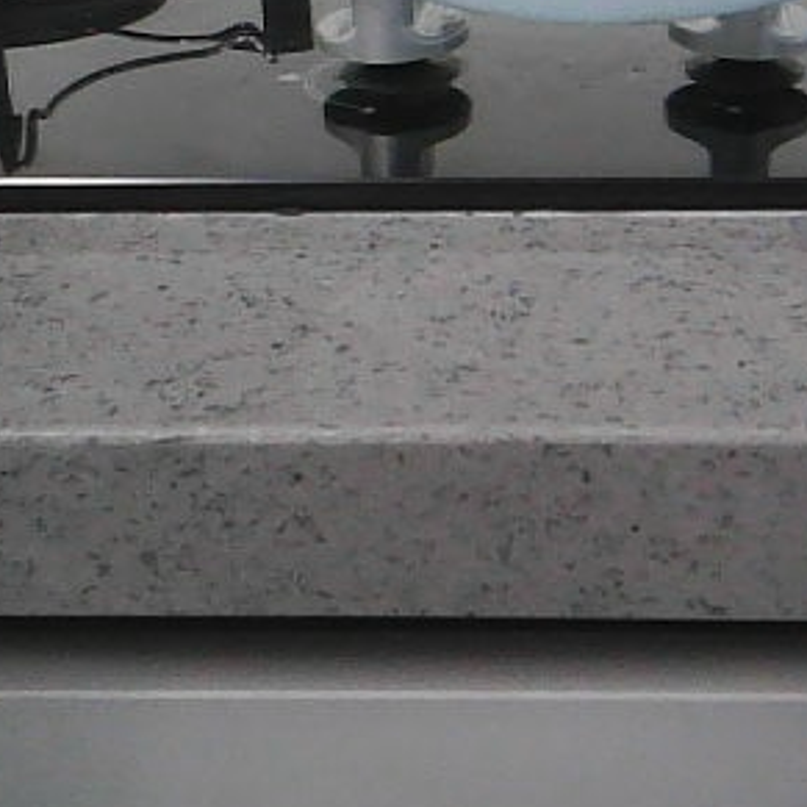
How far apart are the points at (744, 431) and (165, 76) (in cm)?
67.6
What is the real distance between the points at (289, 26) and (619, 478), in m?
0.376
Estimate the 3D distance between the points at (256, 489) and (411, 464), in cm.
2.8
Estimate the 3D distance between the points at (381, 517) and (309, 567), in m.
0.017
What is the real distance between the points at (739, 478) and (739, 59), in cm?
14.4
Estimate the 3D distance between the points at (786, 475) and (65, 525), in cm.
12.7
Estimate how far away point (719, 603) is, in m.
0.245
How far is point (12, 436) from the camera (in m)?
0.235
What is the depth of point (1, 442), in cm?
23.7
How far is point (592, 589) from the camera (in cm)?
24.5
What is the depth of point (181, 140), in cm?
85.6
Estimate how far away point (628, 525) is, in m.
0.239
